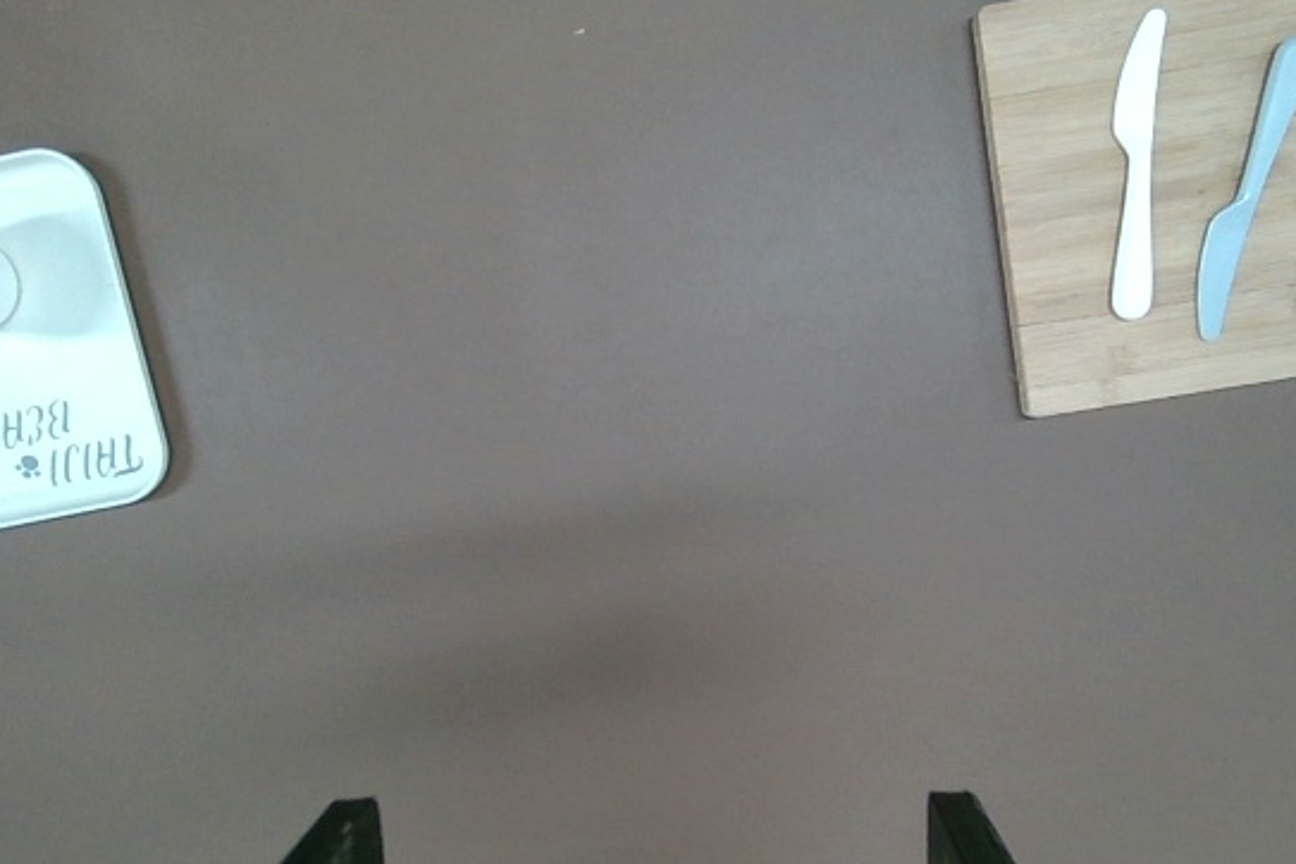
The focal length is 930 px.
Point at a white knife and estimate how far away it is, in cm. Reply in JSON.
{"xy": [1132, 285], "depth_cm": 54.1}
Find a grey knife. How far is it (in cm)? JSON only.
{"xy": [1292, 63], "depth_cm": 52.1}
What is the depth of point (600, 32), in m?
0.545
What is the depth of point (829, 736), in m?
0.593
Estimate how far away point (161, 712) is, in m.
0.607
